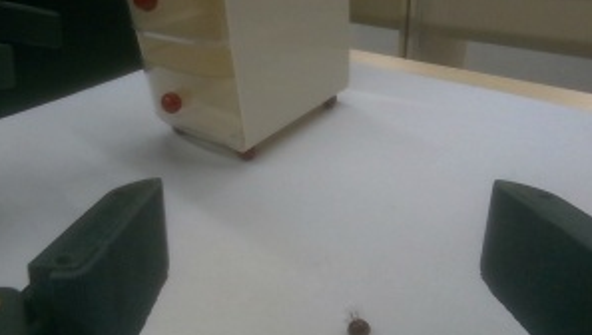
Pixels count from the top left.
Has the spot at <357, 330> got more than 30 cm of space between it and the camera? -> no
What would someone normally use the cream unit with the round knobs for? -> It looks like a small set of drawers, which is normally used for storing little items.
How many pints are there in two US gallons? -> 16 pints
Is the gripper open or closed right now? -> The gripper is open, with a wide gap between its two dark jaws.
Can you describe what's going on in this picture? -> Two dark gripper jaws reach in from the left and right over a white surface. A cream-coloured box-like unit with red knobs and small reddish feet stands toward the back, and a small dark reddish-brown round object with thin wisps on top sits near the bottom edge. Behind the table, the background is a blurry mix of beige and grey.
